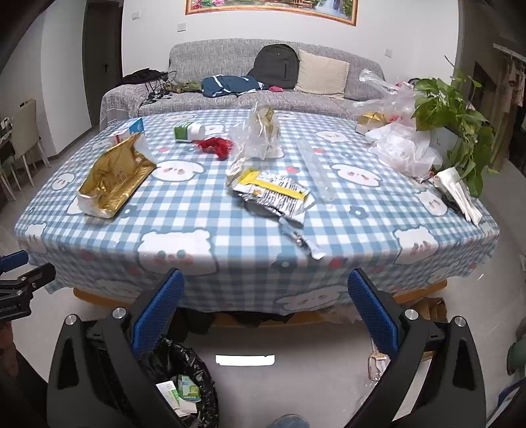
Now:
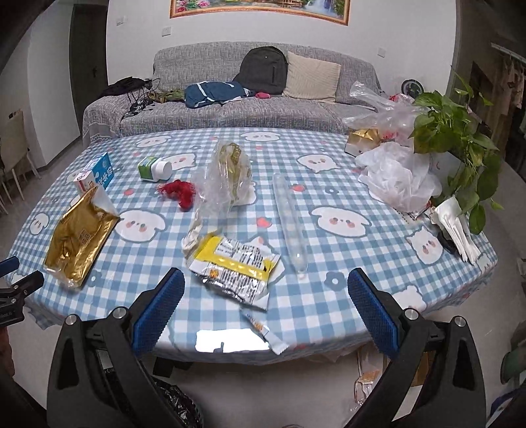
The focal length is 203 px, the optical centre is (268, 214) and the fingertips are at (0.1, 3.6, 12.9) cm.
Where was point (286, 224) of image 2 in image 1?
[312, 171]
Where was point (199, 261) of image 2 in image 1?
[242, 185]
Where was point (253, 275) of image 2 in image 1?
[291, 195]
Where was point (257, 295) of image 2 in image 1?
[296, 211]
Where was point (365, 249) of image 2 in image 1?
[380, 195]
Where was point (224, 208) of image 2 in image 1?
[262, 150]
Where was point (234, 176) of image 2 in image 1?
[269, 129]
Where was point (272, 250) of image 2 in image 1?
[302, 187]
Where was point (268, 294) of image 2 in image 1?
[303, 213]
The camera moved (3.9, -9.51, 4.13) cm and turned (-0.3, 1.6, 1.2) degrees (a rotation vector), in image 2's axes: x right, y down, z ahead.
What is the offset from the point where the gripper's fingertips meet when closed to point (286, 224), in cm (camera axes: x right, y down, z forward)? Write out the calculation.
Match in image 1: (312, 171)
Lens distortion: small
Corrected for the turn = (312, 171) rotated by (0.3, -1.6, -1.2) degrees = (305, 169)
Disparity in y = 169 − 224 = -55 px
Pixels from centre = 169 − 214 = -45 px
Depth = (focal length × move down − pixels from centre × move ahead) / disparity = (203 × (-9.51) − (-45) × 4.13) / (-55) = (-1930.53 − (-185.85)) / (-55) = -1744.68 / (-55) = 31.7 cm
Right of the camera = (x − centre x) × depth / focal length = (286 − 268) × 31.7 / 203 = 2.8 cm
Down from the camera = (y − centre y) × depth / focal length = (224 − 214) × 31.7 / 203 = 1.6 cm
From the fingertips = (right, down, depth) − fingertips = (2.8, 1.6, 31.7) − (0.1, 3.6, 12.9) = (2.7, -2.0, 18.8) cm
Between the fingers? no
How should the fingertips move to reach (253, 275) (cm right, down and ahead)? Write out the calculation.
Match in image 1: (291, 195)
Lens distortion: small
Corrected for the turn = (291, 195) rotated by (0.3, -1.6, -1.2) degrees = (285, 194)
Disparity in y = 194 − 275 = -81 px
Pixels from centre = 194 − 214 = -20 px
Depth = (focal length × move down − pixels from centre × move ahead) / disparity = (203 × (-9.51) − (-20) × 4.13) / (-81) = (-1930.53 − (-82.6)) / (-81) = -1847.93 / (-81) = 22.8 cm
Right of the camera ≈ -1.7 cm
Down from the camera ≈ 7.1 cm
From the fingertips = (right, down, depth) − fingertips = (-1.7, 7.1, 22.8) − (0.1, 3.6, 12.9) = (-1.8, 3.5, 9.9) cm
Between the fingers? no
